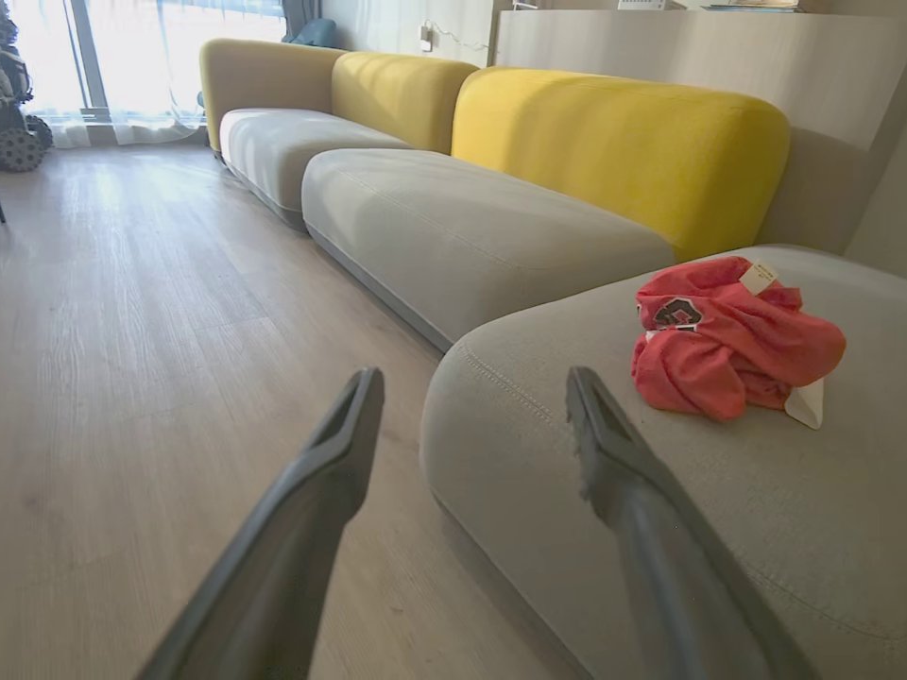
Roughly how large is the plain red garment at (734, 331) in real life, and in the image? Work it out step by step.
Real span ≈ 15.4 cm
Endpoints: (722, 257), (746, 403)
Apparent span = √((746 − 722)² + (403 − 257)²) = 148 px
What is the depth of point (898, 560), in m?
0.34
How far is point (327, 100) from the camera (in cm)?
265.7
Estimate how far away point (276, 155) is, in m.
1.71
